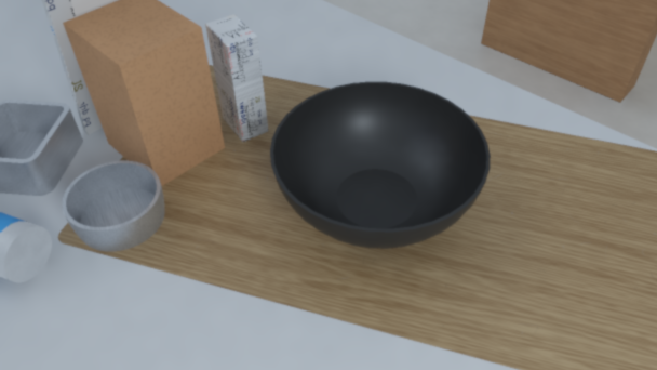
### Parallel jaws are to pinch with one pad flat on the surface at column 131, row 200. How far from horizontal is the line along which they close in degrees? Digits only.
90

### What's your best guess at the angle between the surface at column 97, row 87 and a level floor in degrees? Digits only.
90

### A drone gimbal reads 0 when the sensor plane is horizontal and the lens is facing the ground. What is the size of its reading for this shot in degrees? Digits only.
44

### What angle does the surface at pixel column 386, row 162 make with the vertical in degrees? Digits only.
77

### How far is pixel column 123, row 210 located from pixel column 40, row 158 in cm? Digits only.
9

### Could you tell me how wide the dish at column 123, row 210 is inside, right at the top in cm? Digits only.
8

